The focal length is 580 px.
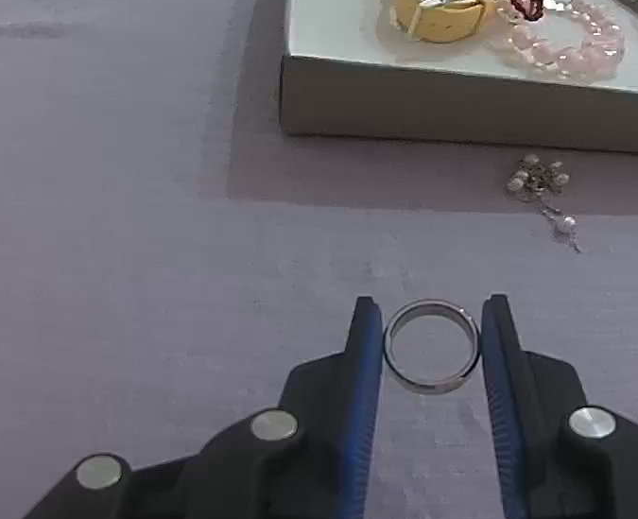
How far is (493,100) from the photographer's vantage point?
198mm

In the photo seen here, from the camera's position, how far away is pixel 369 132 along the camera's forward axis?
0.698ft

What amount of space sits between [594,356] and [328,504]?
12.6 cm

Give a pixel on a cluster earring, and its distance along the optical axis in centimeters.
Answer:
(542, 183), 20.7 centimeters

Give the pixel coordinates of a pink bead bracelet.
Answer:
(559, 44)

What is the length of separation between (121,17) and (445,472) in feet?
0.80

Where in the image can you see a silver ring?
[433,358]

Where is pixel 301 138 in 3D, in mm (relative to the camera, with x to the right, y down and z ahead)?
(-7, -45, 215)

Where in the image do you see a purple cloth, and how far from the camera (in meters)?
(10, 172), 0.195 meters

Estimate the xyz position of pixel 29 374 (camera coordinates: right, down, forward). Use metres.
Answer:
(-0.084, 0.035, 0.151)

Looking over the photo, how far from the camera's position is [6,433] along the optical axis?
0.14m

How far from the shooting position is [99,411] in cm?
14.8

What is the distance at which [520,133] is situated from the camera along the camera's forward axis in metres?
0.21

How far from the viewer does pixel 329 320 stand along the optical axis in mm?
170

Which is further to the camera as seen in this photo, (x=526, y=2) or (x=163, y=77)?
(x=526, y=2)

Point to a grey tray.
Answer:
(559, 122)

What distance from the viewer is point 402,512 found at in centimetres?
13.7

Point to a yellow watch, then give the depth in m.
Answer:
(440,7), 0.243 m

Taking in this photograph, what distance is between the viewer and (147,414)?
149 mm

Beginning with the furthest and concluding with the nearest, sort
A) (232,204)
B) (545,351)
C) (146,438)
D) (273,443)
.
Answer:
(232,204)
(545,351)
(146,438)
(273,443)

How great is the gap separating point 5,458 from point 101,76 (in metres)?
0.16

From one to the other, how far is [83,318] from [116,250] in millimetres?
26

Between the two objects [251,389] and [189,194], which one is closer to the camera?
[251,389]
